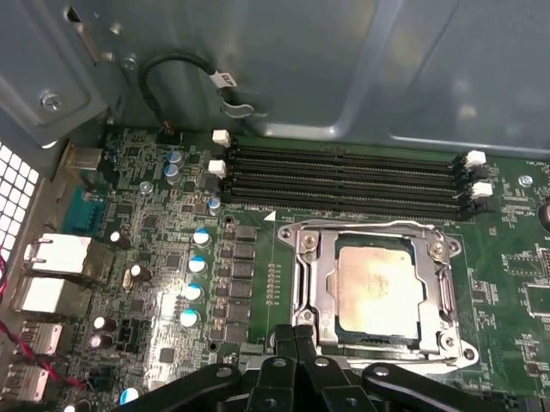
The spot at (x=502, y=202) or the thin silvery metal cpu cover at (x=314, y=284): which one is farther away from the camera?
(A) the thin silvery metal cpu cover at (x=314, y=284) (B) the spot at (x=502, y=202)
(B)

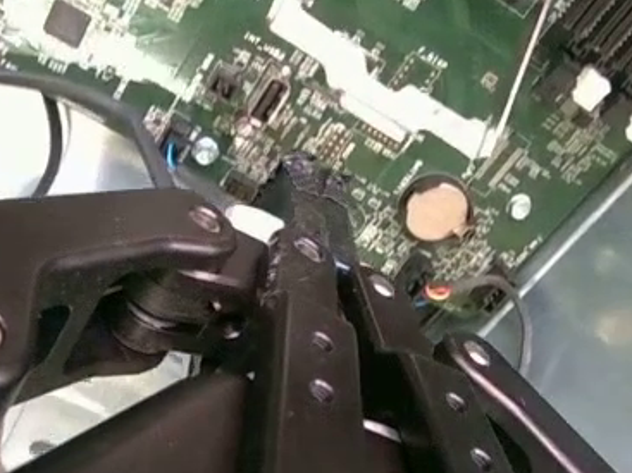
The spot at (x=176, y=403) or the coin battery at (x=438, y=207): which one is farther away from the camera?
(A) the coin battery at (x=438, y=207) (B) the spot at (x=176, y=403)
(A)

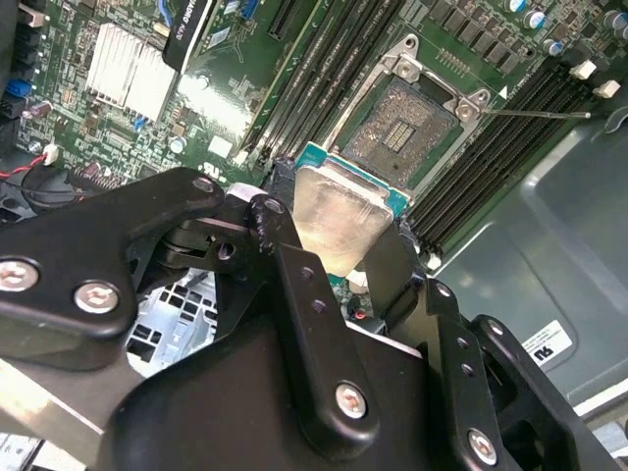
The cpu at (x=341, y=218) or the thin lever rod at (x=541, y=114): which one is farther away from the camera?
(A) the cpu (B) the thin lever rod
(B)

